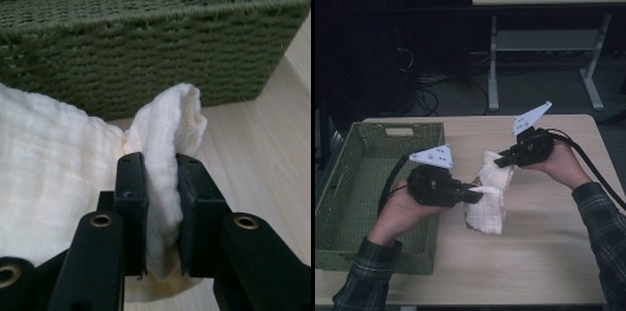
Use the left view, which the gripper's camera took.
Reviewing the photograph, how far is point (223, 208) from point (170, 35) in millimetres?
188

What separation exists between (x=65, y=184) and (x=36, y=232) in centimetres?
1.9

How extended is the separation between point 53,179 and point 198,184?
0.05m

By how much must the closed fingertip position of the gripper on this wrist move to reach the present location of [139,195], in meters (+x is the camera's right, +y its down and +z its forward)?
(-0.002, 0.004, -0.040)

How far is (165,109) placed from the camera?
0.10 m

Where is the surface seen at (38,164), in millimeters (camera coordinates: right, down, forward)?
(-43, 3, 101)

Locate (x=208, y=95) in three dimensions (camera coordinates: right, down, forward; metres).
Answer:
(0.055, -0.064, 0.305)

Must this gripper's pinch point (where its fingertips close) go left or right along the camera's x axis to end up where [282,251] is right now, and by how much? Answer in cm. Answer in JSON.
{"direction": "right", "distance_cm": 2.8}

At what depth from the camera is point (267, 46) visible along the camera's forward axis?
0.27 m

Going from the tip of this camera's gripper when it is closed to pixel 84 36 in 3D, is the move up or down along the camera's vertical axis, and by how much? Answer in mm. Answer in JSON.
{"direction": "up", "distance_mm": 96}

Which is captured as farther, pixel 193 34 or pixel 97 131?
pixel 193 34

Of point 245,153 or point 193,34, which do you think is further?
point 245,153

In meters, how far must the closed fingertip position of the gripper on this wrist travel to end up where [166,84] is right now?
0.18

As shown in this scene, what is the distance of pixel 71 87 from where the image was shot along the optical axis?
0.25 meters

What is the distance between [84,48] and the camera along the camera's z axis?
21.7cm

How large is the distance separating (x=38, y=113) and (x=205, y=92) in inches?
8.72

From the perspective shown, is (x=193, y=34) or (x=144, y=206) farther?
(x=193, y=34)

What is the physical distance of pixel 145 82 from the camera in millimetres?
268

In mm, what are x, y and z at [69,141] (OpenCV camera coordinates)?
(-33, -5, 105)

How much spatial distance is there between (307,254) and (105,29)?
24.4cm

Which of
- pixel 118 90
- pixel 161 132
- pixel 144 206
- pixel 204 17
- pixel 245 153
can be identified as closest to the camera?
pixel 144 206

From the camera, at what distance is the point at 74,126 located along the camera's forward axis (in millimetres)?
108

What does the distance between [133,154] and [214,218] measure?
36 millimetres

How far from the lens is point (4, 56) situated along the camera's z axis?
205 mm

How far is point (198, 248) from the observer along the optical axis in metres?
0.07

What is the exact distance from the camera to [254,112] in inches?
12.57

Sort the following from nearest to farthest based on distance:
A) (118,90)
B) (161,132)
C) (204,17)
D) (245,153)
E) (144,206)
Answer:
(144,206), (161,132), (204,17), (118,90), (245,153)
